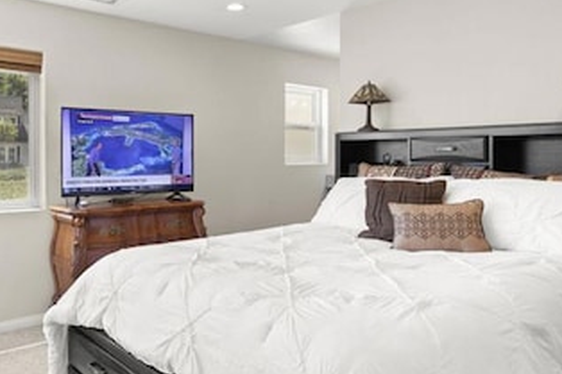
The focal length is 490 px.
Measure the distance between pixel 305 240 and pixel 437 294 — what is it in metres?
1.04

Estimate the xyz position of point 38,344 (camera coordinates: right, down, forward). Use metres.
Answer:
(-1.67, 1.09, 3.23)

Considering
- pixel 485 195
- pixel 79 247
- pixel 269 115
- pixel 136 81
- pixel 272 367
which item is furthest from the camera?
pixel 269 115

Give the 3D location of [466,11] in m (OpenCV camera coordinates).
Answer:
(1.23, -1.21, 3.57)

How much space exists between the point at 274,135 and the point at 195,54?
1.33m

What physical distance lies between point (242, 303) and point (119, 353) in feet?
2.28

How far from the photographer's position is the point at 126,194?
12.7ft

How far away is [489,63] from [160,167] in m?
2.55

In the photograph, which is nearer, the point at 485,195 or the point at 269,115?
the point at 485,195

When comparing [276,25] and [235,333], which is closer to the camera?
[235,333]

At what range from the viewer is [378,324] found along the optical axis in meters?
1.41

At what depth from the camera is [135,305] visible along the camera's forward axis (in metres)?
1.87

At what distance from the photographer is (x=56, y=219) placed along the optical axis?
3629 millimetres

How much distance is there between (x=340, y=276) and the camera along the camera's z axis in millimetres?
1921

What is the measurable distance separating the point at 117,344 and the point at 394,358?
119 cm

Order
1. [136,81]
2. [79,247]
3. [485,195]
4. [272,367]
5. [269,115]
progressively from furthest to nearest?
[269,115] > [136,81] > [79,247] > [485,195] > [272,367]

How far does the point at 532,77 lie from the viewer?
333 centimetres

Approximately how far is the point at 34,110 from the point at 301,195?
10.5 feet

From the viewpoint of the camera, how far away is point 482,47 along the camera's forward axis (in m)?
3.53

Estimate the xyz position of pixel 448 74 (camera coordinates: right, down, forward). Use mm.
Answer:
(1142, -807, 3694)

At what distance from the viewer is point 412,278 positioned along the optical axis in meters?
1.92

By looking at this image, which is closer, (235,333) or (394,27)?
(235,333)

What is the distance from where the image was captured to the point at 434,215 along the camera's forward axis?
100 inches
